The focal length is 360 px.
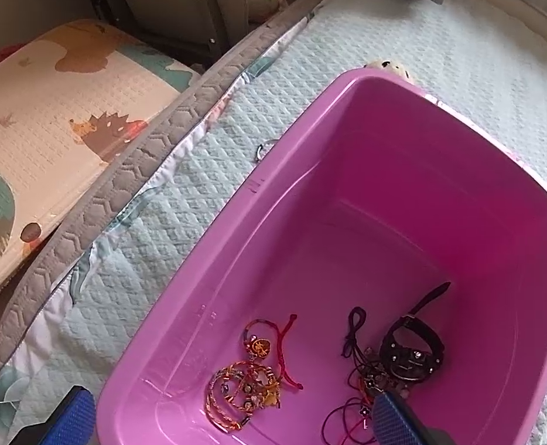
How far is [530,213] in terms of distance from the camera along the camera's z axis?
0.911 feet

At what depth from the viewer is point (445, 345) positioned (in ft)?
1.160

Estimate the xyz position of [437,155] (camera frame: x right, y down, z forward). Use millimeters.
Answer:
(154, -68, 311)

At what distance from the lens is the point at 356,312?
1.249ft

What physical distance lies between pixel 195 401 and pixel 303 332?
0.135 metres

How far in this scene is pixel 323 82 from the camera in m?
0.522

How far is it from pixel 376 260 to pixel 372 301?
49 mm

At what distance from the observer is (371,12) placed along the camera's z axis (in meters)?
0.644

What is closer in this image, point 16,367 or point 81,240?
point 16,367

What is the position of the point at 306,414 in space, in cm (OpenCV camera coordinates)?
(3.8, 19.4, 33.2)

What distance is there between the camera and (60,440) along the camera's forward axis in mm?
72

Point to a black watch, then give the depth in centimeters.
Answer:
[410,353], 31.4 centimeters

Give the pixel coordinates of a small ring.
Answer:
(262,151)

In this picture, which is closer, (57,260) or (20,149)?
(57,260)

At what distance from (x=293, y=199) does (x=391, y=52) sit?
458 mm

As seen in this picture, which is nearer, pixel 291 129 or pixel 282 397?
pixel 291 129

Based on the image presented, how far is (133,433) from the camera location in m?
0.171

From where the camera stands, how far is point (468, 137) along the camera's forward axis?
0.280 meters

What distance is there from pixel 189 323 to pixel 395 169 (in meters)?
0.256
